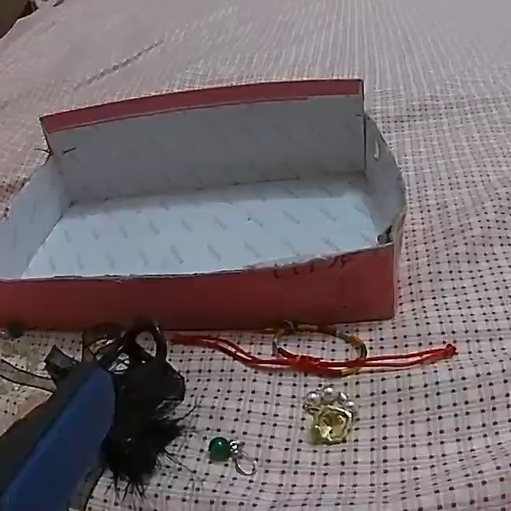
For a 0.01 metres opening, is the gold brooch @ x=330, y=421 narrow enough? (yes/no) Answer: No
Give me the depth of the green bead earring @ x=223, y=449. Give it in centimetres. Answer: 19.9 centimetres
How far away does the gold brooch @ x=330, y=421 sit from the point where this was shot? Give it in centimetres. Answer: 21.1 centimetres
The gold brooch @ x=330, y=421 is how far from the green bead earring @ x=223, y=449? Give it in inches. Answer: 2.0 inches
